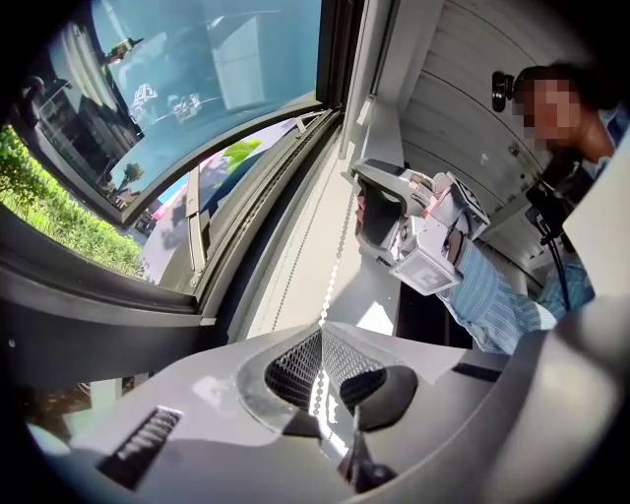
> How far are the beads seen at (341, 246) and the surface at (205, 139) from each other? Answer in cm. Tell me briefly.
Looks like 45.2 cm.
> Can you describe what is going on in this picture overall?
A wide-angle view from a gripper shows its dark textured fingers at a string of small pale beads beside a window. On the right, a person whose face is blurred out has a grey device at one hand. Sunlight falls on the pale surface by the window, and green plants are visible outside.
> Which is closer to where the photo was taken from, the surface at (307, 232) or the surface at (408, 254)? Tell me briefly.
The surface at (408, 254), it seems.
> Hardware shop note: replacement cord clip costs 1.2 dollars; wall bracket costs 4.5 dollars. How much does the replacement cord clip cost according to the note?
1.2 dollars
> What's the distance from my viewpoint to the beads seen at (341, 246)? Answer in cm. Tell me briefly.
Around 28.2 cm.
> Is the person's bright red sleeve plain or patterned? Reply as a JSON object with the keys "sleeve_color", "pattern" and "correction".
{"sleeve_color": "blue", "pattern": "striped", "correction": "The sleeve is not bright red; it is blue."}
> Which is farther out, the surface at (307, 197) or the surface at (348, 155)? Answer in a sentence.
It's the surface at (348, 155).
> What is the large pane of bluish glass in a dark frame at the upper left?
A window
